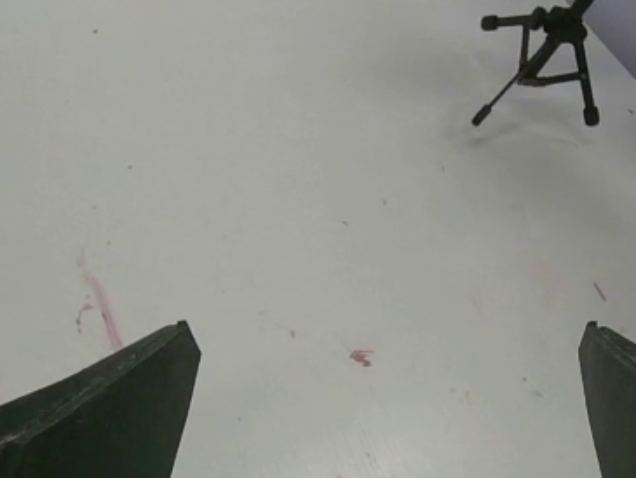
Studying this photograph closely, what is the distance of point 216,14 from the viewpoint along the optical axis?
66.6cm

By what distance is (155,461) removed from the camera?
131 mm

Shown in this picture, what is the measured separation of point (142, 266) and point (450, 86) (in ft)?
1.290

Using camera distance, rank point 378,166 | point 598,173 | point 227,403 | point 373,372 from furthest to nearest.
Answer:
point 598,173 > point 378,166 > point 373,372 > point 227,403

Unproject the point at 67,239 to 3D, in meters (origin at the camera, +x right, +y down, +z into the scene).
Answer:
(-0.160, 0.001, 0.465)

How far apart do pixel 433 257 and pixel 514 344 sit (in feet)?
0.314

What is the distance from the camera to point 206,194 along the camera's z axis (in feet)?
1.717

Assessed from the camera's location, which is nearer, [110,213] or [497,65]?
[110,213]

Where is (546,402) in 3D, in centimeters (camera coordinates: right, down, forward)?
(17.0, 12.2, 48.8)

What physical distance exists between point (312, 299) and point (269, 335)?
46 millimetres

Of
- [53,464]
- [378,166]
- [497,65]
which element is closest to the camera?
[53,464]

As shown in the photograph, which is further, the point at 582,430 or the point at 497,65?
the point at 497,65

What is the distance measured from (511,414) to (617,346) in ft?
1.238

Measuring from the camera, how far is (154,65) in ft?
1.955

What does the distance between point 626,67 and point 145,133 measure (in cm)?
67.5

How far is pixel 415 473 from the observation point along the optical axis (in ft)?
1.396

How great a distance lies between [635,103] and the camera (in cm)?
81.1

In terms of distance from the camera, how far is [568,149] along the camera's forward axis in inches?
27.72

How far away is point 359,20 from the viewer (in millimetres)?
736

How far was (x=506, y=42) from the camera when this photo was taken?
31.60 inches

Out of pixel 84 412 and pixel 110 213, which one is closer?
pixel 84 412

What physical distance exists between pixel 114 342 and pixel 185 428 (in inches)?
2.71

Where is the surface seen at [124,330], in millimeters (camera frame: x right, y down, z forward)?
(-117, 56, 436)
